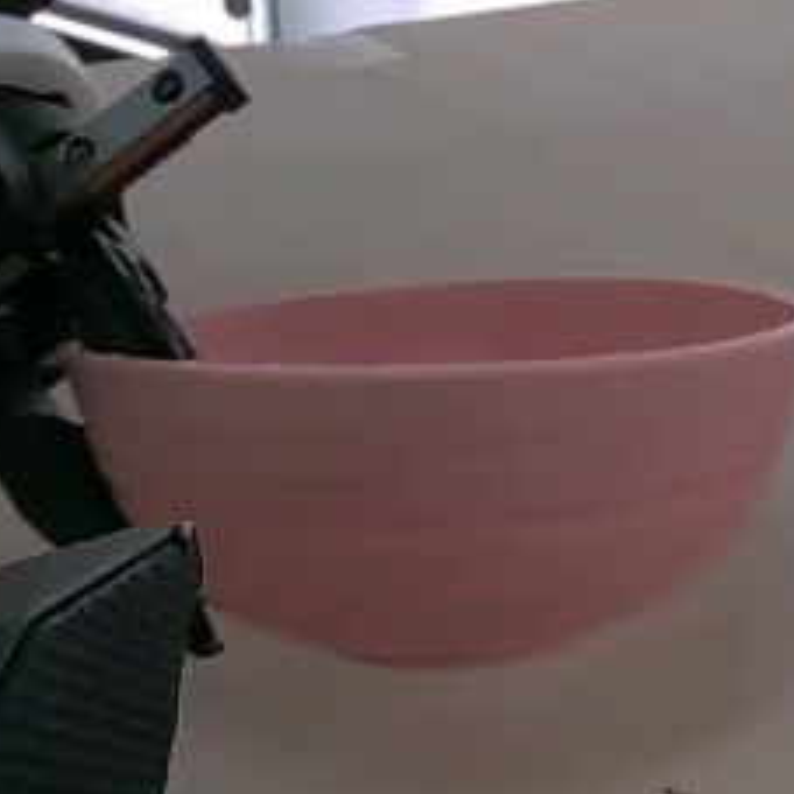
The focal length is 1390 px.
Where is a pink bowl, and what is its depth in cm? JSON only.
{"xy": [463, 470], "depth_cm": 21.7}
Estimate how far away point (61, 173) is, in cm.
25.3
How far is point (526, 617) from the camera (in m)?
0.24
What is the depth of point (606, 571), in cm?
23.6
